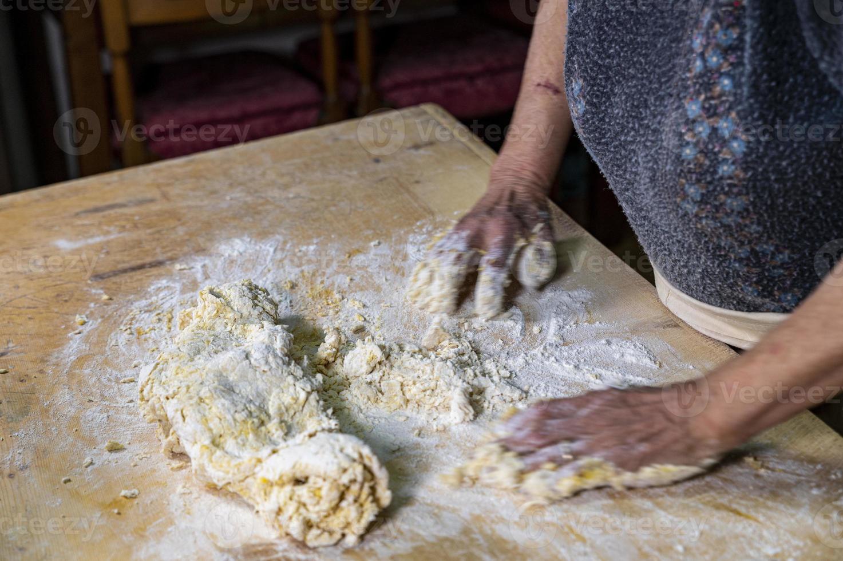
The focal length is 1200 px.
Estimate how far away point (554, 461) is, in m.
0.846
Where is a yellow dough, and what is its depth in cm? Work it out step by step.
Location: (258, 419)
Edges: (180, 315), (357, 538)
Size in the image = √((357 − 180)² + (538 − 315)²) = 285 px
Actual size ≈ 20.7 cm
Depth = focal length × actual size / size in the image = 1200 × 20.7 / 285 = 87.2 cm
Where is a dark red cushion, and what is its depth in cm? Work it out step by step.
Location: (436, 66)
Edges: (296, 59), (522, 67)
Size in the image = √((522 − 296)² + (67 − 59)²) = 226 px
Actual size ≈ 38.7 cm
Depth = focal length × actual size / size in the image = 1200 × 38.7 / 226 = 205.5 cm
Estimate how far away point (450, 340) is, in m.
0.987
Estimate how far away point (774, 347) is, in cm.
81.7
